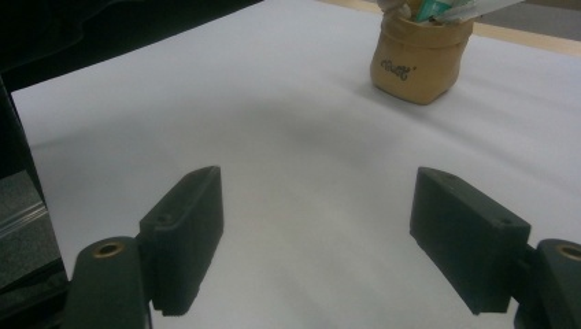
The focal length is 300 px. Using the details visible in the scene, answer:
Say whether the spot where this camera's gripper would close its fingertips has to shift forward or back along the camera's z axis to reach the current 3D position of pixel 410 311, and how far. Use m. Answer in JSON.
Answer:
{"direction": "forward", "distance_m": 0.050}

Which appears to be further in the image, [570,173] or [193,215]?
[570,173]

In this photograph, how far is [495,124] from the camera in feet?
0.865

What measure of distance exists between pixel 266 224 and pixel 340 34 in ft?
1.092

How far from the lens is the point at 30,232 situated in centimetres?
104.6

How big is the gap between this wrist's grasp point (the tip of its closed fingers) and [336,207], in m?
0.111

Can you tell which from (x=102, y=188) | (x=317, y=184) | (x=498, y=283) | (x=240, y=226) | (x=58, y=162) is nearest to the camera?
(x=498, y=283)

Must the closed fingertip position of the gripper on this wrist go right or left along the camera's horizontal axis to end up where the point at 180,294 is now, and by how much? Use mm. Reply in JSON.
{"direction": "left", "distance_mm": 34}

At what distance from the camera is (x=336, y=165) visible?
0.817 ft

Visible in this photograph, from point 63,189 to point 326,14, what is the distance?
0.448 m

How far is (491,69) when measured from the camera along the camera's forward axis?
0.328 m

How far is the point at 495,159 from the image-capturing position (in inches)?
9.20

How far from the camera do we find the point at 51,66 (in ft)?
1.456

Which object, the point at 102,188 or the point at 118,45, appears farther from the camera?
the point at 118,45

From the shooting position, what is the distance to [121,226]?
0.743 feet

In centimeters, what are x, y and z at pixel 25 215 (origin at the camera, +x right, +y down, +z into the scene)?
(-98.6, 19.1, 110.2)

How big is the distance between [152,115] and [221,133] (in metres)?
0.095

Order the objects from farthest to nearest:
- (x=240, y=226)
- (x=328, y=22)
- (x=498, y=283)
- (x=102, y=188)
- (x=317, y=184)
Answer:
1. (x=328, y=22)
2. (x=102, y=188)
3. (x=317, y=184)
4. (x=240, y=226)
5. (x=498, y=283)

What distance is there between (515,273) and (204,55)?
0.444 meters

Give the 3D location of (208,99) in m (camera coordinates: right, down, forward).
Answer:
(-0.094, -0.076, 0.346)

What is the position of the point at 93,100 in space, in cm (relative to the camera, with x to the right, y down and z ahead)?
(-24.6, -8.0, 37.1)

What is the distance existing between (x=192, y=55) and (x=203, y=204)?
0.411m

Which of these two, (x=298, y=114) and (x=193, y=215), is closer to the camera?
(x=193, y=215)

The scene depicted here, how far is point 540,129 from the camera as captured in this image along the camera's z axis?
25.2 cm

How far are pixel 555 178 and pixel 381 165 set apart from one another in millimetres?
122

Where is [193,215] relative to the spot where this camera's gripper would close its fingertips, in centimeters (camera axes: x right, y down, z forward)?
(-3.3, 0.6, -3.7)

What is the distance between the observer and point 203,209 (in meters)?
0.083
